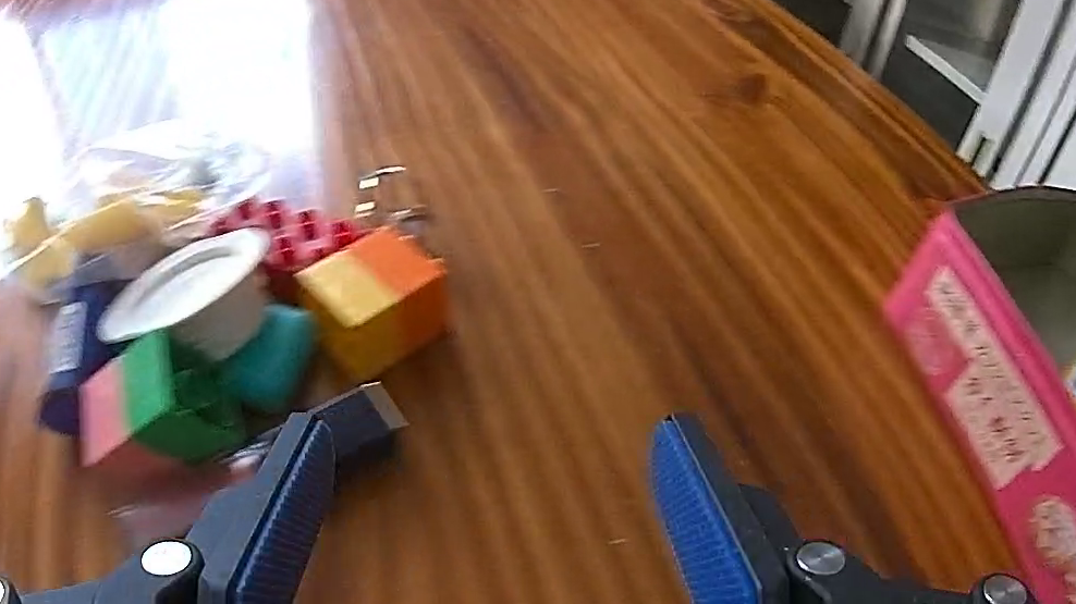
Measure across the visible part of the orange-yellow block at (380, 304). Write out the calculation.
True span ≈ 4.4 cm
Edges: (348, 246), (410, 357)
Apparent span = √((410 - 348)² + (357 - 246)²) = 127 px
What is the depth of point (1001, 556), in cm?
17.4
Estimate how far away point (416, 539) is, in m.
0.185
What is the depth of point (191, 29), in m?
0.424
